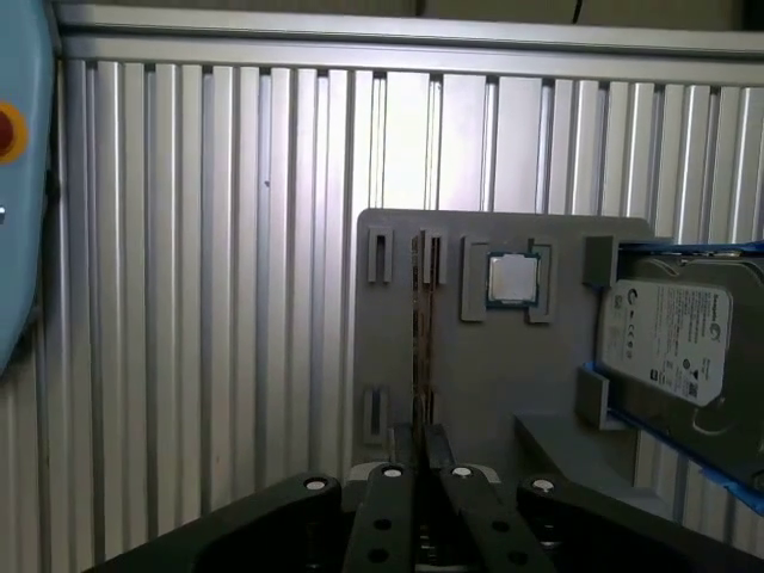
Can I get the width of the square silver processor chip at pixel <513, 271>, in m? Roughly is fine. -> 0.03 m
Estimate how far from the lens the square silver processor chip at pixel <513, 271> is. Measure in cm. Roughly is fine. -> 32 cm
